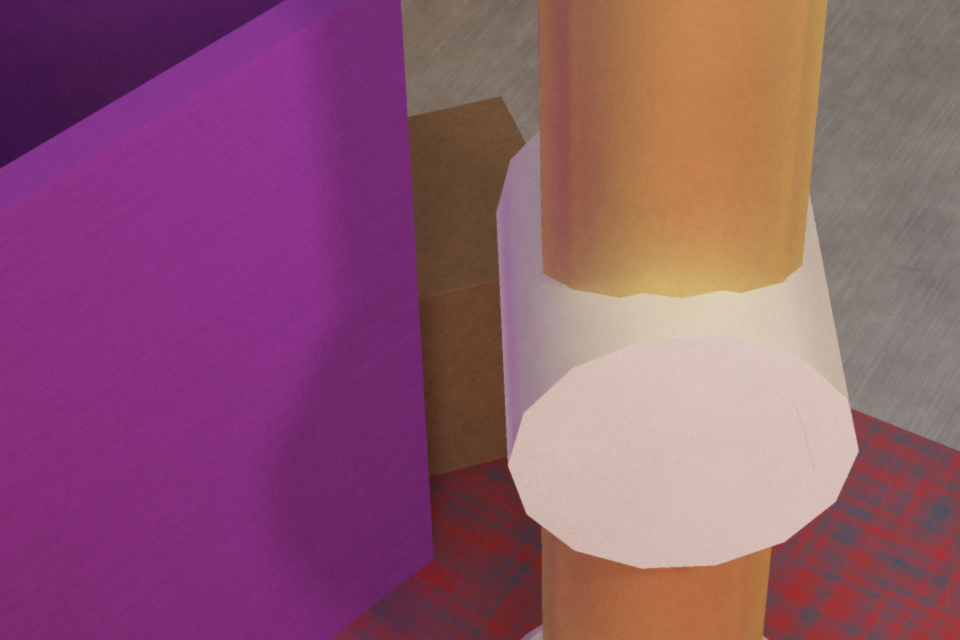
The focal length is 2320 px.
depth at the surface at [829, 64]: 205.5 centimeters.
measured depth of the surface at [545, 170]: 47.1 centimeters.
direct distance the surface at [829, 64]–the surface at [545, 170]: 162.3 centimeters.
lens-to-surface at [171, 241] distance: 54.4 centimeters.
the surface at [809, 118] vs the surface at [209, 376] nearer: The surface at [809, 118].
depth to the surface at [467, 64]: 206.7 centimeters.
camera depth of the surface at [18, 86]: 72.2 centimeters.
